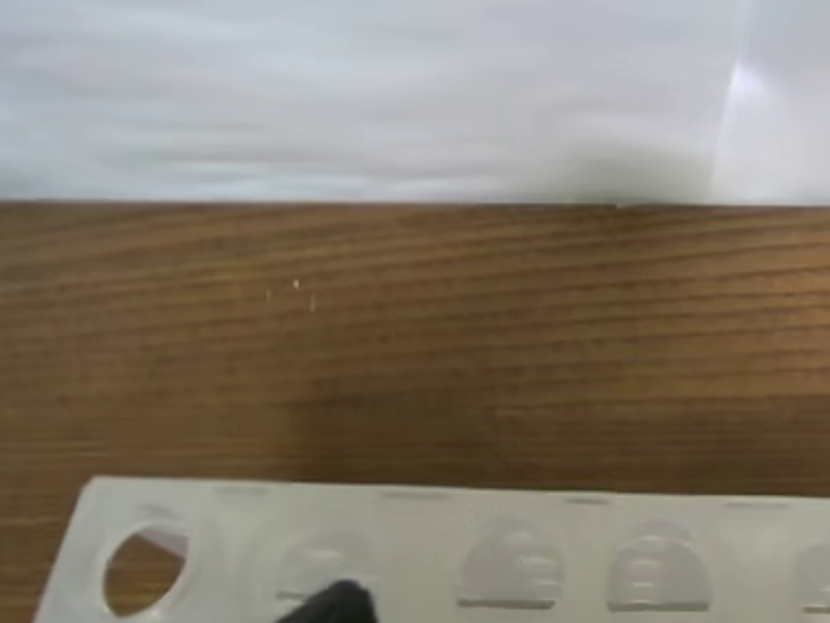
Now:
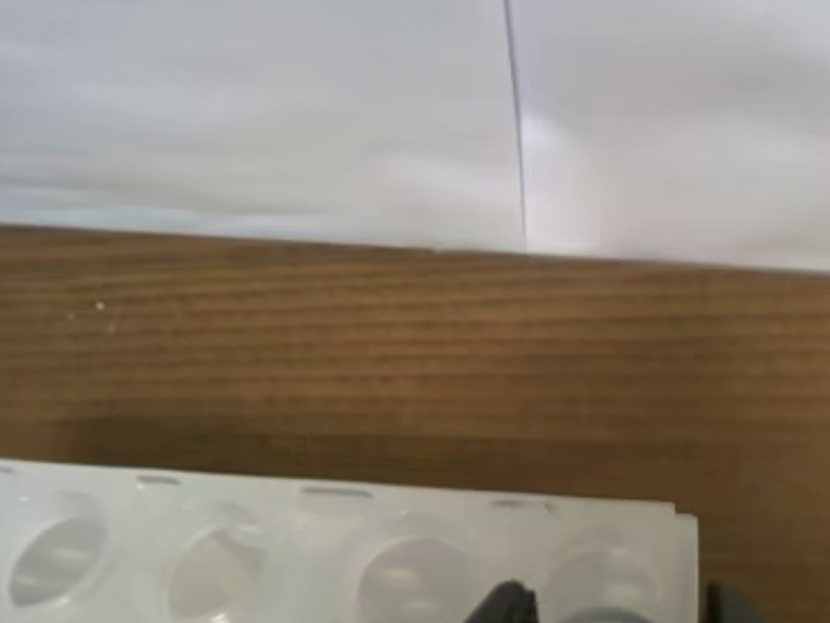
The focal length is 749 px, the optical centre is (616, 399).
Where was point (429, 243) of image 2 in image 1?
[611, 198]
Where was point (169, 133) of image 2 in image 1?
[364, 103]
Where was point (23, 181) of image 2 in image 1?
[202, 159]
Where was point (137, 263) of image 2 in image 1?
[320, 236]
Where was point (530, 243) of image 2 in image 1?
[712, 193]
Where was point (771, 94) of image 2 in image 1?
out of view
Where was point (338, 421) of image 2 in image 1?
[561, 387]
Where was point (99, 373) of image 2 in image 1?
[312, 351]
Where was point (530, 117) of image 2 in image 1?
[739, 69]
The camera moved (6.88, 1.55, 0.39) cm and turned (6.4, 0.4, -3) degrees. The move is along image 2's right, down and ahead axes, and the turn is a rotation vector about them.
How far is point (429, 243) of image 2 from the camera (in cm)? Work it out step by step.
Same point in image 1: (611, 198)
Lens distortion: small
Without the rotation = (611, 198) rotated by (-6.4, -0.4, 3) degrees = (614, 285)
Disparity in x = 614 − 429 = 185 px
Pixels from centre = 614 − 616 = -2 px
Depth = (focal length × move right − pixels from centre × move ahead) ÷ disparity = (749 × 6.88 − (-2) × 0.39) ÷ 185 = (5153.12 − (-0.78)) ÷ 185 = 5153.9 ÷ 185 = 27.9 cm
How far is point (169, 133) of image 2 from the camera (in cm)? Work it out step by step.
Same point in image 1: (364, 103)
Lens distortion: small
Without the rotation = (364, 103) rotated by (-6.4, -0.4, 3) degrees = (381, 183)
Disparity in x = 381 − 169 = 212 px
Pixels from centre = 381 − 616 = -235 px
Depth = (focal length × move right − pixels from centre × move ahead) ÷ disparity = (749 × 6.88 − (-235) × 0.39) ÷ 212 = (5153.12 − (-91.65)) ÷ 212 = 5244.77 ÷ 212 = 24.7 cm
